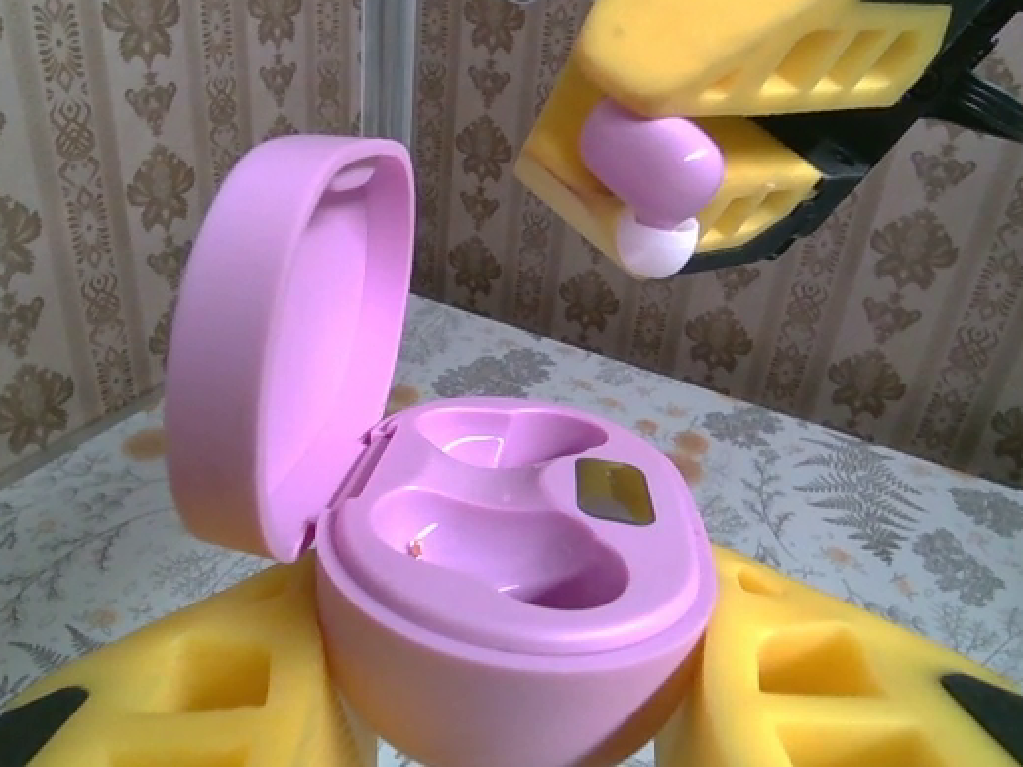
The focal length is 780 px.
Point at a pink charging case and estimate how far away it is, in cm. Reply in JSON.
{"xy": [518, 567], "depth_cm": 7.7}
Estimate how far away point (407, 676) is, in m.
0.062
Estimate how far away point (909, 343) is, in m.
0.686
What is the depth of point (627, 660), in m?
0.061
